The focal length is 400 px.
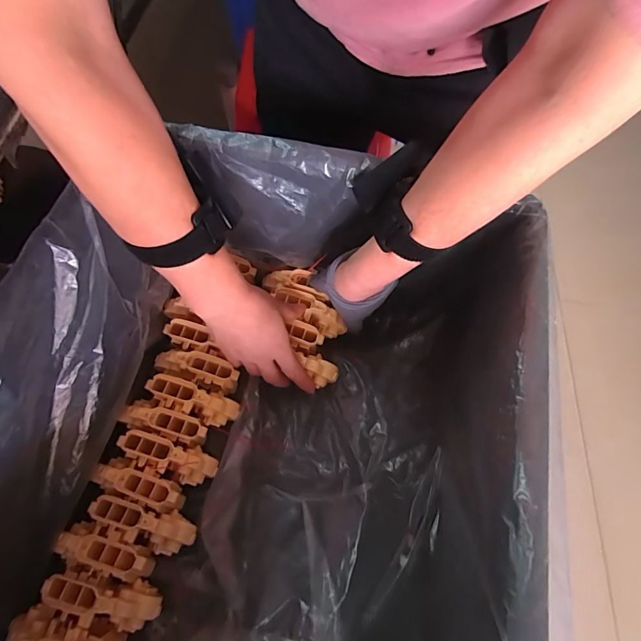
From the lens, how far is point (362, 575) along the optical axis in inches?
15.69

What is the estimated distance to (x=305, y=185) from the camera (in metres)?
0.39

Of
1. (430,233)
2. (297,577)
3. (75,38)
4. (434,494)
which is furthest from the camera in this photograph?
(297,577)

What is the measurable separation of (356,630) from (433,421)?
0.21m

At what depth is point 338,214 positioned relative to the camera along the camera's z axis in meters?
0.41

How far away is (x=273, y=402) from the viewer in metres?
0.50

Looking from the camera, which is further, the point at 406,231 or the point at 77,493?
the point at 77,493

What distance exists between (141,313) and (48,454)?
0.15 metres

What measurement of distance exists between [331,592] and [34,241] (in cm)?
42.7

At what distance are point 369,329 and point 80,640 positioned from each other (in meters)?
0.42

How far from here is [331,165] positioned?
1.210 feet

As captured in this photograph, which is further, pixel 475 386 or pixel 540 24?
pixel 475 386

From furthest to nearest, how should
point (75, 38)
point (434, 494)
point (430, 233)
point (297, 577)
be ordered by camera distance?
1. point (297, 577)
2. point (434, 494)
3. point (430, 233)
4. point (75, 38)

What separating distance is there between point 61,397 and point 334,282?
0.28 meters

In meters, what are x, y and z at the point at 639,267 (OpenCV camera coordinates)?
(1.017, -0.170, 1.267)

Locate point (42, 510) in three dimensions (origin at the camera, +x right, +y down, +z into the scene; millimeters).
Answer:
(-258, 177, 369)

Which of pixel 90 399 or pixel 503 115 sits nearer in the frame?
pixel 503 115

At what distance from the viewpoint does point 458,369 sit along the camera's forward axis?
0.40 m

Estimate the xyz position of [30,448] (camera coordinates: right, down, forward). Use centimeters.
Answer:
(-25.4, 11.2, 34.7)

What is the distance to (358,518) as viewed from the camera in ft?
1.42

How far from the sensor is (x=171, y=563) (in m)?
0.42

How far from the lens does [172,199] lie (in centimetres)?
27.1

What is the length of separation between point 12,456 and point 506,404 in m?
0.40
